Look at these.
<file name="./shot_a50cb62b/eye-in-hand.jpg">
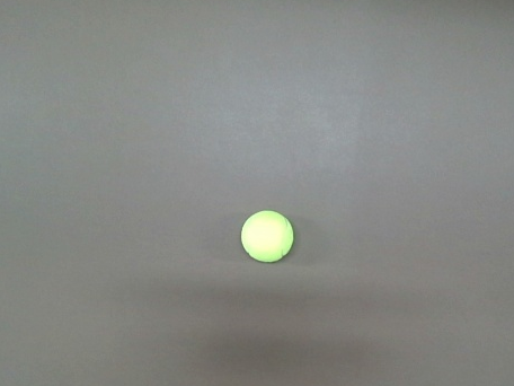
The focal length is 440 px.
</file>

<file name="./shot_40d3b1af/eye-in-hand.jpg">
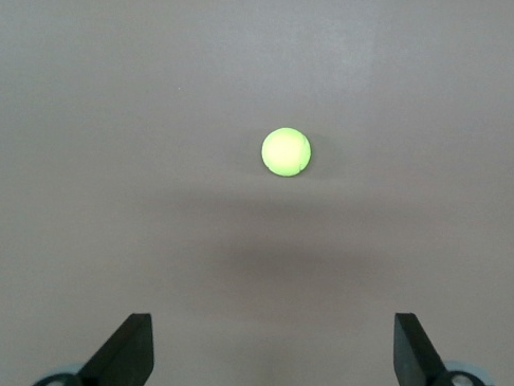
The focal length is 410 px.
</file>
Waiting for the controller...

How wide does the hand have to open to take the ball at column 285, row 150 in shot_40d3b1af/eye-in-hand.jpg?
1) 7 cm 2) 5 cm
1)
